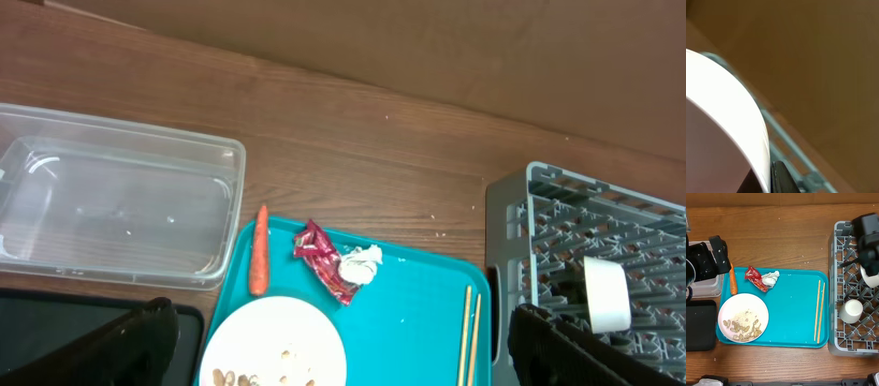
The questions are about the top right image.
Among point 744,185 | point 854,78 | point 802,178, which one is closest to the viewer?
point 744,185

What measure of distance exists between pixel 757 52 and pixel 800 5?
0.558 ft

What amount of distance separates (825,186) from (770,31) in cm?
37.6

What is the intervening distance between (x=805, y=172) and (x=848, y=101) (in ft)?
0.672

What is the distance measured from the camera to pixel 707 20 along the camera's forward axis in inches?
24.02

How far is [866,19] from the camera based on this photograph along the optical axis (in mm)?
451

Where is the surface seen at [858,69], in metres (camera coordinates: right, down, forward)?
(0.169, -0.061, 0.500)

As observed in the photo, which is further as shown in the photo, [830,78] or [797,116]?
[797,116]

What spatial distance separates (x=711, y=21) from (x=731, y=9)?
0.081 meters

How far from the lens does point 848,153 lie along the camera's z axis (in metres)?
0.604

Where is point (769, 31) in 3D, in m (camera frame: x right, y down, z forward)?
(-0.034, -0.165, 0.549)

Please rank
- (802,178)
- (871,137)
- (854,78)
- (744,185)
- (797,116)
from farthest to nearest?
(797,116)
(871,137)
(854,78)
(802,178)
(744,185)

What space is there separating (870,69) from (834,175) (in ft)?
1.042

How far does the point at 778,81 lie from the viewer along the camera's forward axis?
60.1 cm

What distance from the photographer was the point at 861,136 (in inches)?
22.38

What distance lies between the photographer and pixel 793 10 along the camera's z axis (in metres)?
0.503

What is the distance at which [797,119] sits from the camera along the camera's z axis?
0.625 meters

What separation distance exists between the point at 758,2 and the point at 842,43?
0.225m

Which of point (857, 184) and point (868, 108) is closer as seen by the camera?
point (868, 108)

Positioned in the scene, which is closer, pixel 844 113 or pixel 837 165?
pixel 844 113

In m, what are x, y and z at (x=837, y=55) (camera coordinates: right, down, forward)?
(0.124, -0.095, 0.506)

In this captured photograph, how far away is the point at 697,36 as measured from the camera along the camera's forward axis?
0.619 m

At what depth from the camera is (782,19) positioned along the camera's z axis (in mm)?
523
